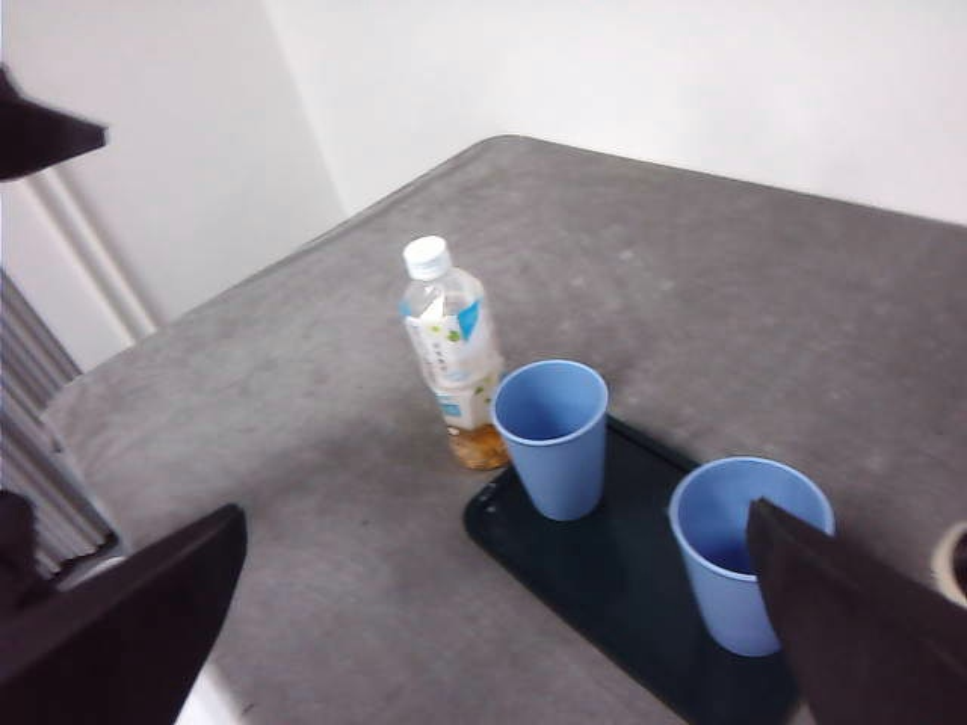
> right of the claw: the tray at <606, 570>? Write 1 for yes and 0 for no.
1
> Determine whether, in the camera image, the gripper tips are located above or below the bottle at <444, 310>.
below
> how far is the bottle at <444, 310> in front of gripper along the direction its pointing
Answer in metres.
0.355 metres
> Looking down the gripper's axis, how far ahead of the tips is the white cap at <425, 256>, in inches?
13.9 inches
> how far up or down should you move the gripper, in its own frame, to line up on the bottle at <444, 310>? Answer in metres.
down: 0.068 metres
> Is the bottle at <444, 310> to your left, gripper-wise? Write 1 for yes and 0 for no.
1
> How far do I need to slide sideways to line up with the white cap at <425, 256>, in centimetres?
left: 4.8 centimetres
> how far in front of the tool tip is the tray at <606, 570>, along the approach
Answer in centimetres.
29.4 centimetres
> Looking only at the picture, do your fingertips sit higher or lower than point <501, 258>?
lower
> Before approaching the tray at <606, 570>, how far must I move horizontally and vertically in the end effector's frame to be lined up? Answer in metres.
right: 0.079 metres, then down: 0.243 metres
